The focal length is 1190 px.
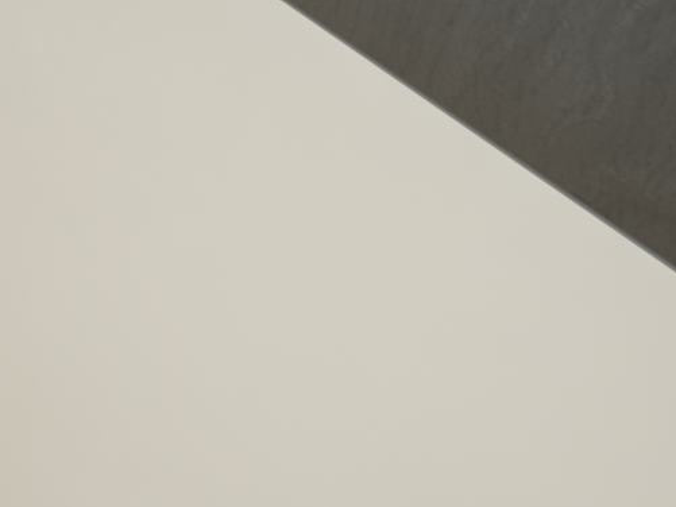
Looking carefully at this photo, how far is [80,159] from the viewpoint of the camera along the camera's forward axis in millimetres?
237

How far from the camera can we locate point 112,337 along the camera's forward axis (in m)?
0.26

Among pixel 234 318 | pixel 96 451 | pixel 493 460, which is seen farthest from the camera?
pixel 96 451

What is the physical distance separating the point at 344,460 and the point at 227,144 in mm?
62

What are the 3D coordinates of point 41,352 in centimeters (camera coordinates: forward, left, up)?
(28, 7, -2)

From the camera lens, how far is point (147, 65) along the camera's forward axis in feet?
0.70

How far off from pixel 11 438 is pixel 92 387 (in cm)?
5

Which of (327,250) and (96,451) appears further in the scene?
(96,451)

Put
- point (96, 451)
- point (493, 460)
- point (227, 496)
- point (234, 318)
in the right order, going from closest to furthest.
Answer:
point (493, 460) < point (234, 318) < point (227, 496) < point (96, 451)

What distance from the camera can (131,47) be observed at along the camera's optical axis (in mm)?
213

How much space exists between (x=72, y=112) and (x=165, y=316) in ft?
0.15

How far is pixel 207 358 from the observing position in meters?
0.24

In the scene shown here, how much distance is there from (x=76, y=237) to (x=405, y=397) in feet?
0.27

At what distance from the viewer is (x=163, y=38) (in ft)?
0.68

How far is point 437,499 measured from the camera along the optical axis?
0.21 metres

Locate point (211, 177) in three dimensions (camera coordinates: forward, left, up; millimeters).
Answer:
(213, 23, 14)

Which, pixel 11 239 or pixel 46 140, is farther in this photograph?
pixel 11 239

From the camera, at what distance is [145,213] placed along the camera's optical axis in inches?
9.1

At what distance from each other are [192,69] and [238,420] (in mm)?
73

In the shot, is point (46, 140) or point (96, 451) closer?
point (46, 140)

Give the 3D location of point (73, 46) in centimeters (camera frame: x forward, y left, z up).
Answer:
(22, 5, 4)

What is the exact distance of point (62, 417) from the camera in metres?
0.28

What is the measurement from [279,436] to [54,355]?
0.23 ft
